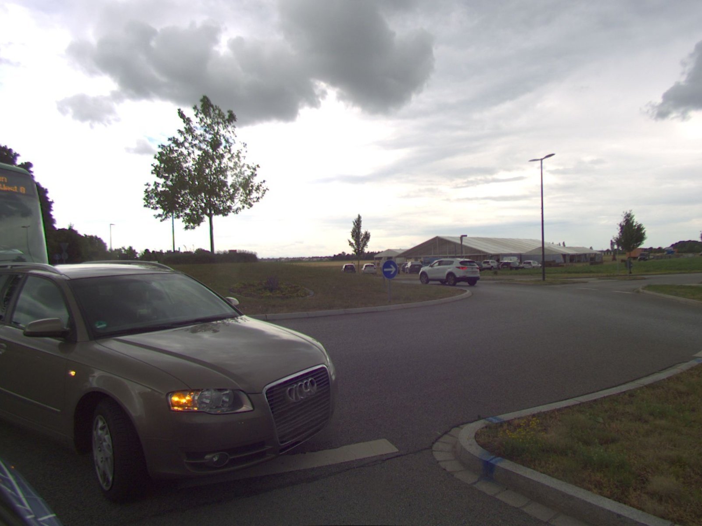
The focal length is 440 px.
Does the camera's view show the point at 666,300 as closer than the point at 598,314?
No

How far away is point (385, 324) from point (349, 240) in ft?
104

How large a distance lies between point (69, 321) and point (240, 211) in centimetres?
1939

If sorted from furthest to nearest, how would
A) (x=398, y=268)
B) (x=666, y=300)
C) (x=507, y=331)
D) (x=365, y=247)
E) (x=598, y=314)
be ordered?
(x=365, y=247) > (x=666, y=300) > (x=398, y=268) > (x=598, y=314) > (x=507, y=331)

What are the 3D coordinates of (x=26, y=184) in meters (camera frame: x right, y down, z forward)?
(-5.73, -1.35, 7.82)

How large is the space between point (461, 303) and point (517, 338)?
610cm

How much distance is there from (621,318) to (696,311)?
309 cm

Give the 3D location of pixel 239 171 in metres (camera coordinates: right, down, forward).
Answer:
(-5.41, -4.33, 21.33)

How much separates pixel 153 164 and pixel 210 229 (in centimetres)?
419

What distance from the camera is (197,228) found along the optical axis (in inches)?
763

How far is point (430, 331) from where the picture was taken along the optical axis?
8.49m

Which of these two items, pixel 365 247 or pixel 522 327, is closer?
pixel 522 327

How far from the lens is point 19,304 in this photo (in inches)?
171

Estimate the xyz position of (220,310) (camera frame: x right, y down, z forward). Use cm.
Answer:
(-124, 45, 419)

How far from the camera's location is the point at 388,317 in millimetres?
10675

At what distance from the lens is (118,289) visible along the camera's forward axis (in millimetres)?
4473

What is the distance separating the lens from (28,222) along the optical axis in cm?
796

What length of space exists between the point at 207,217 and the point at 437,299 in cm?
1194

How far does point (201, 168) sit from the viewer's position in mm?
19540

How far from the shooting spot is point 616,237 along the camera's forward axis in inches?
1663

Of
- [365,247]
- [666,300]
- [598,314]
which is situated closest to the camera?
[598,314]

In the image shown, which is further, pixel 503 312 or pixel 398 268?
pixel 398 268

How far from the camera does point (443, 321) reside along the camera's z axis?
32.4ft
